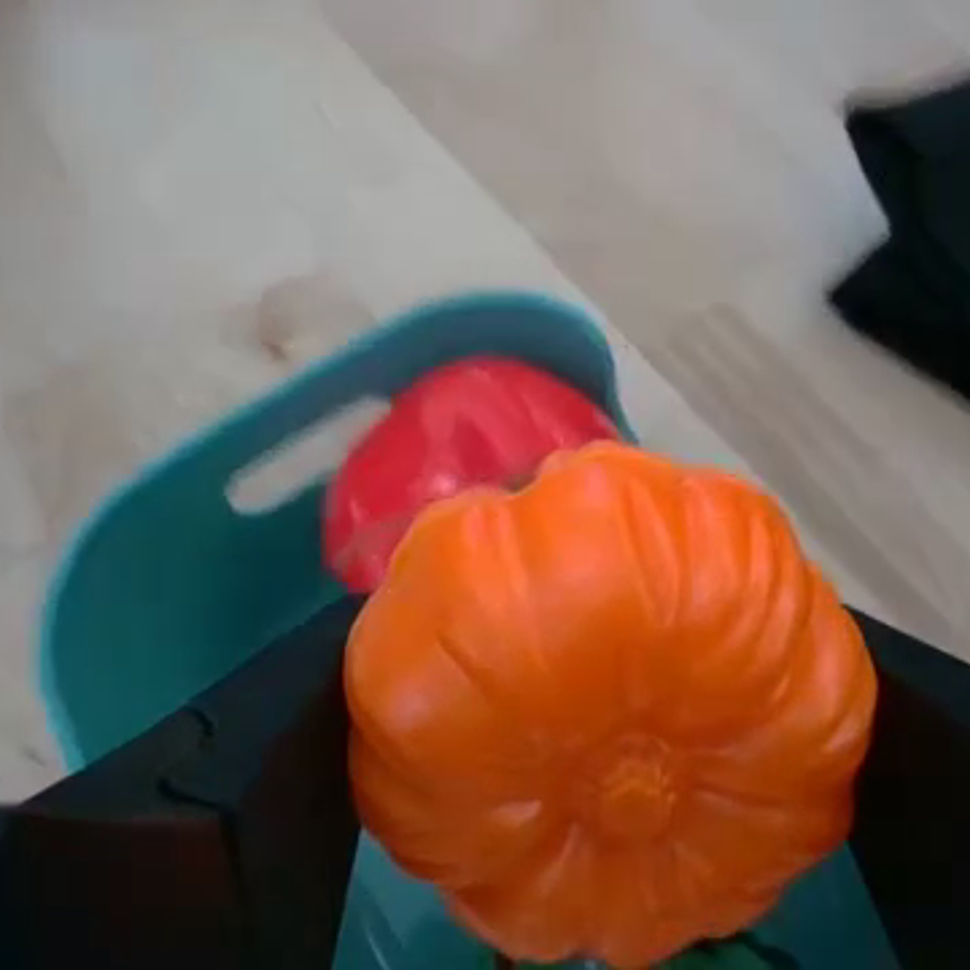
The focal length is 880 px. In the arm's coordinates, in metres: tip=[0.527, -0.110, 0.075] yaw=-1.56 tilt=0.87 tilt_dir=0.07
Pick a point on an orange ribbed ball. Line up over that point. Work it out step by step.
Orange ribbed ball: pixel (607, 693)
Going straight down, the gripper lands at: (607, 644)
Offset right in the image ≈ -0.001 m
Offset up in the image ≈ -0.017 m
Image right, in the arm's axes = (cos(yaw), sin(yaw)) = (cos(-1.56), sin(-1.56)) = (0.011, -1.000)
Image up, in the arm's axes = (-sin(yaw), cos(yaw)) = (1.000, 0.011)
Move = offset right × image right + offset up × image up = -0.001 × (0.011, -1.000) + (-0.017) × (1.000, 0.011) = (-0.017, 0.001) m
Goal = tip + move = (0.527, -0.110) + (-0.017, 0.001) = (0.510, -0.109) m
Length of the move = √((-0.017)² + 0.001²) = 0.017 m
Lined up to begin with (within 0.02 m)? 0.017 < 0.02, so yes
